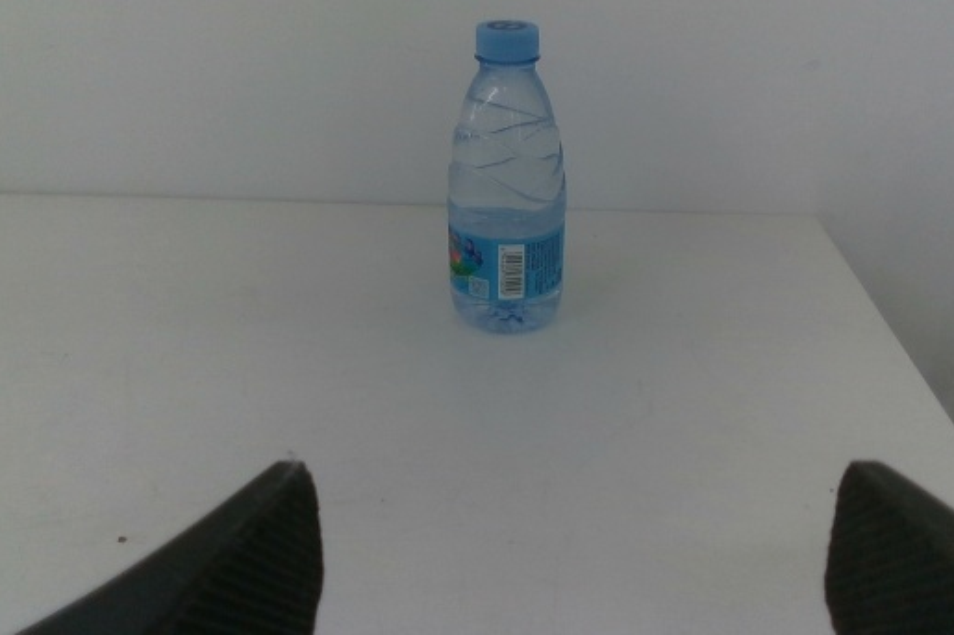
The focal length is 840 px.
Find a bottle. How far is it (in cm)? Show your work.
Location: (504, 202)
Opposite edges: (506, 21), (506, 332)
Size in the image = 332 - 21 = 311 px
Real size: about 16.6 cm
Depth = focal length * real size / size in the image = 840 * 16.6 / 311 = 44.8 cm
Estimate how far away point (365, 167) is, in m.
0.625
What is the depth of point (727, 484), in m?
0.370
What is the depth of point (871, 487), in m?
0.105
